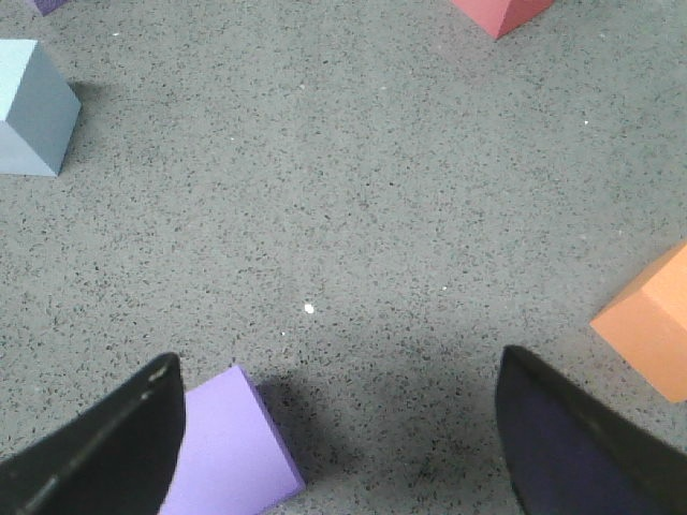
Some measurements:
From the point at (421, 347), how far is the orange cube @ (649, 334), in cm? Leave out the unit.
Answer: 11.8
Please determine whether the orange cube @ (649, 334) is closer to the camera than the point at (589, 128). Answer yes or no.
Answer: Yes.
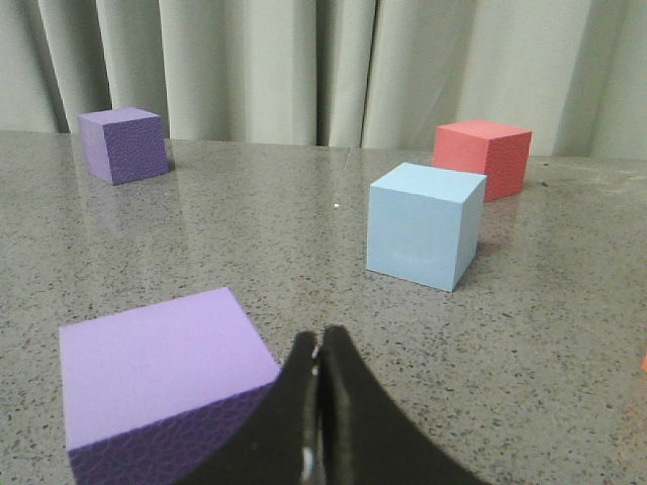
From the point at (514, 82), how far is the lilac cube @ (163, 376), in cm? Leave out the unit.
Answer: 56.4
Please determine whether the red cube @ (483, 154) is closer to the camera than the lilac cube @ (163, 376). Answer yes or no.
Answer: No.
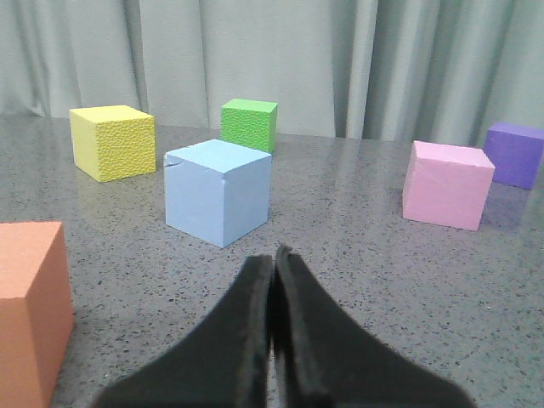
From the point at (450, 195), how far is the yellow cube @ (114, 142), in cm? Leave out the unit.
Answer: 31.2
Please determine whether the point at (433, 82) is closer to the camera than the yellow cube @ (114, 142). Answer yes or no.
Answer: No.
